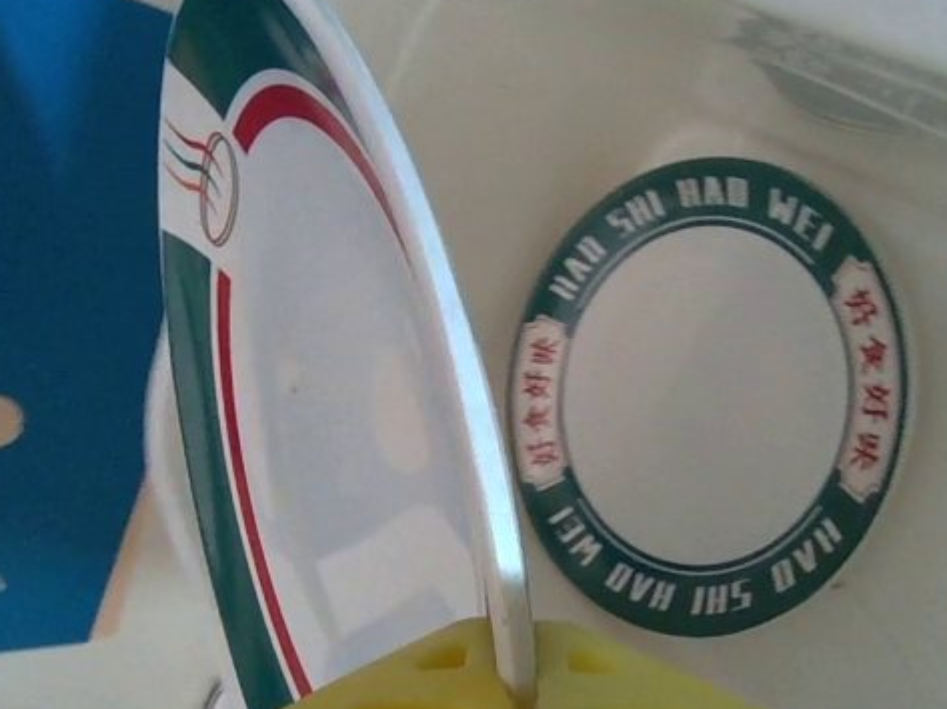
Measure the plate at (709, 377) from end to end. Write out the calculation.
Real size ≈ 18.4 cm
Edge pixels: (708, 159), (708, 635)
Size in pixels = 635 - 159 = 476 px
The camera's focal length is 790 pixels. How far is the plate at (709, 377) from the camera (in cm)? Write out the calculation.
Distance from the camera = focal length * real size / size in pixels = 790 * 18.4 / 476 = 30.5 cm
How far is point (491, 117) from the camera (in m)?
0.30
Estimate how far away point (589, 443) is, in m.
0.35
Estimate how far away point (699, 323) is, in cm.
31.8
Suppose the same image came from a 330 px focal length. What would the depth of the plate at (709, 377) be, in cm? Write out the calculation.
Distance from the camera = focal length * real size / size in pixels = 330 * 18.4 / 476 = 12.8 cm
